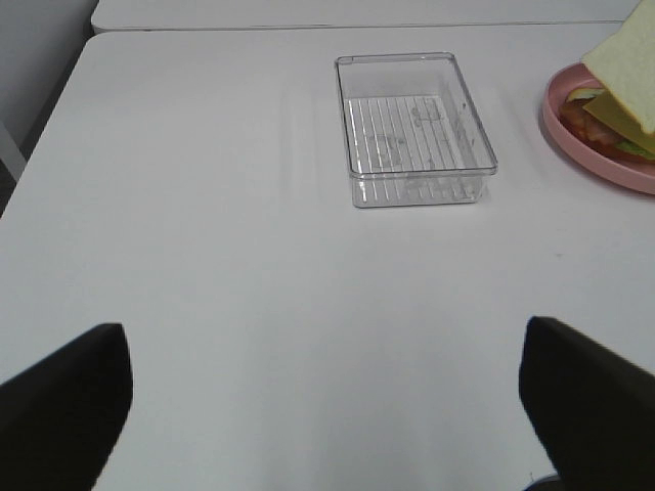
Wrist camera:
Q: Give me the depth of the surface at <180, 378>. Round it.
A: About 37 centimeters.
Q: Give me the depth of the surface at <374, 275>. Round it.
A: About 43 centimeters.
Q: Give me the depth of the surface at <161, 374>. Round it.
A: About 37 centimeters.
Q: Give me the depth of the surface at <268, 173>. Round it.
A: About 51 centimeters.
